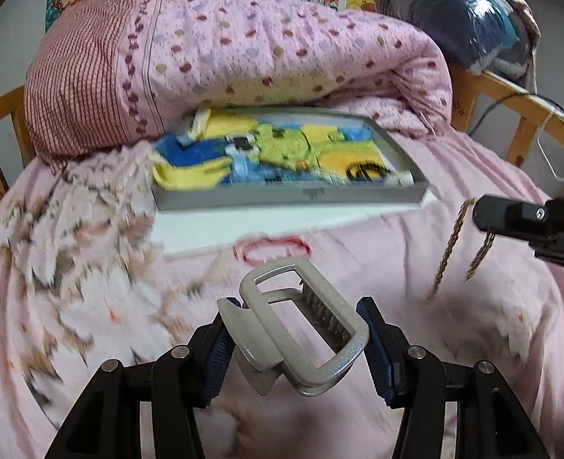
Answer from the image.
Query: Tell me the distance from the viewpoint to the surface at [387, 65].
[A] 57.9 centimetres
[B] 24.9 centimetres
[C] 16.3 centimetres
[D] 37.9 centimetres
Result: D
Query: hey which is further back, the surface at [260, 215] or the surface at [226, 307]
[A] the surface at [260, 215]
[B] the surface at [226, 307]
Result: A
Query: Tell me whether the surface at [386, 108] is closer to the camera than the surface at [315, 402].
[A] No
[B] Yes
Result: A
Query: Kindly provide the distance between the surface at [226, 307] and the surface at [196, 114].
[A] 77.7 centimetres
[B] 40.4 centimetres
Result: B
Query: I'd like the distance from the camera to the surface at [450, 200].
[A] 180.5 centimetres
[B] 55.7 centimetres
[C] 30.9 centimetres
[D] 100.2 centimetres
Result: C
